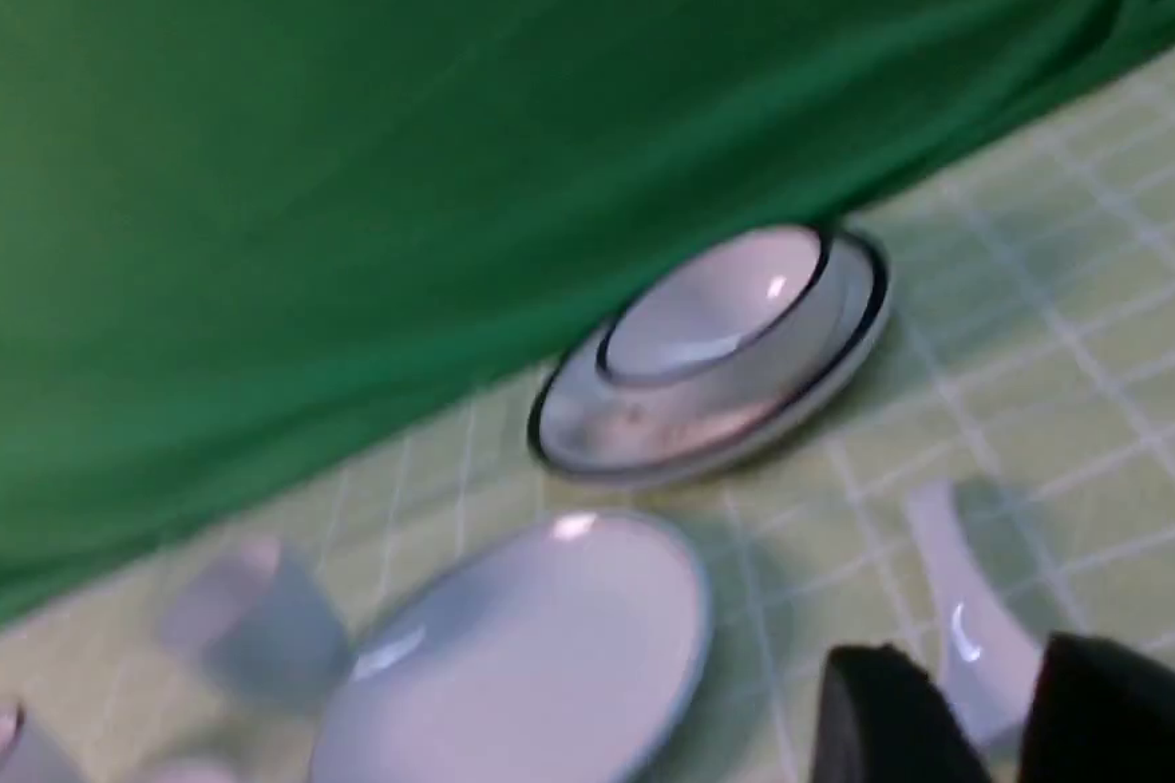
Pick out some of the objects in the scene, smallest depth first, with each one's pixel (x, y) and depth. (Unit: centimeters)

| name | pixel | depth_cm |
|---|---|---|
| white spoon | [989, 664] | 35.2 |
| white cup | [256, 623] | 51.5 |
| white bowl | [752, 315] | 55.4 |
| white plate | [582, 427] | 60.6 |

